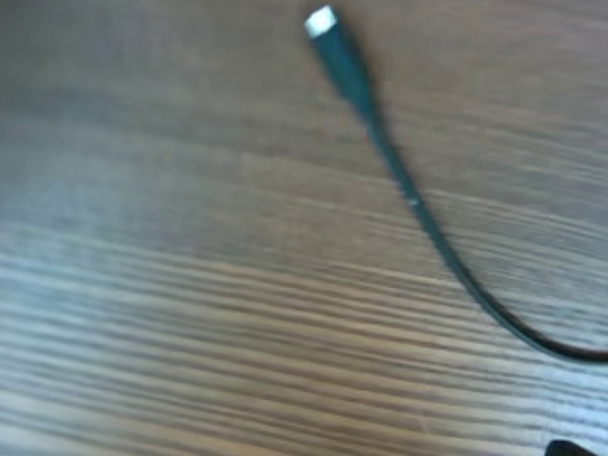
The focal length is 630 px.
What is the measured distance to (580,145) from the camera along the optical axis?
8.73 inches

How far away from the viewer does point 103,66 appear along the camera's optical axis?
221mm

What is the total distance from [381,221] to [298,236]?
0.03 meters

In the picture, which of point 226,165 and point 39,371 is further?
point 39,371

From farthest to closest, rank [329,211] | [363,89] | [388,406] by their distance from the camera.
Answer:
[388,406]
[329,211]
[363,89]

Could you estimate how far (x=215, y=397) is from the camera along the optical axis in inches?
11.02

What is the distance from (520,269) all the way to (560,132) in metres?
0.05

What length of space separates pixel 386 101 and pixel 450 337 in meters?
0.10

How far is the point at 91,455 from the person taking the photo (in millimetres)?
303

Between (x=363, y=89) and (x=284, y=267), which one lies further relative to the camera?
(x=284, y=267)

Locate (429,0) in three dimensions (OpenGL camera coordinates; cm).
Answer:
(3.9, 7.2, -20.6)

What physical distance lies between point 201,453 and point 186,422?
0.02 metres

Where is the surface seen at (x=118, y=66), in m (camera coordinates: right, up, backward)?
(-0.067, 0.058, -0.221)

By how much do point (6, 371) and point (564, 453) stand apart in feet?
0.87

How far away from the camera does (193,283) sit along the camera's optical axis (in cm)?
25.6

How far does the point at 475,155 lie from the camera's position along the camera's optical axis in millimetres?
225

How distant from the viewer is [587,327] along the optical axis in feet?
0.82

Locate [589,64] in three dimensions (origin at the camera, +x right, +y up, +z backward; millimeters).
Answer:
(90, 52, -211)

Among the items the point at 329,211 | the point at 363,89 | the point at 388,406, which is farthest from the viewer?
the point at 388,406

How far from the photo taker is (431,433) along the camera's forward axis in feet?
0.91

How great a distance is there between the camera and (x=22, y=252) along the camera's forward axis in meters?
0.26

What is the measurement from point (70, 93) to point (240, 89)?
6.4 cm

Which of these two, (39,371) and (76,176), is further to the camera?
(39,371)
